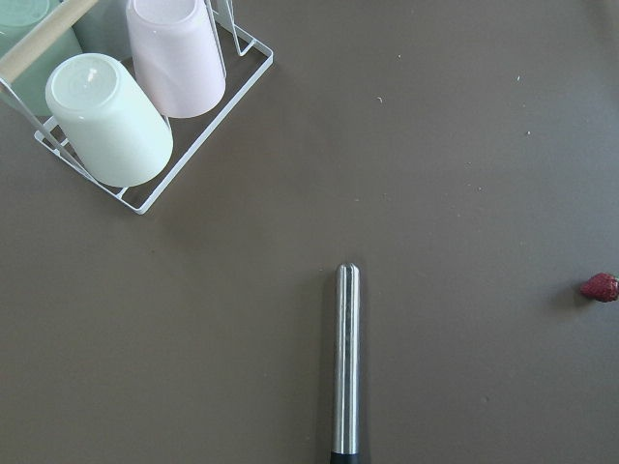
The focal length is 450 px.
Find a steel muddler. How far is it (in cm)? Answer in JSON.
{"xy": [345, 363], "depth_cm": 42.2}
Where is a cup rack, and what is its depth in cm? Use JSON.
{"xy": [143, 207], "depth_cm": 44.4}
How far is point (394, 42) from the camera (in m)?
0.53
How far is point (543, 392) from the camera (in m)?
0.45
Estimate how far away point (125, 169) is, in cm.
35.1
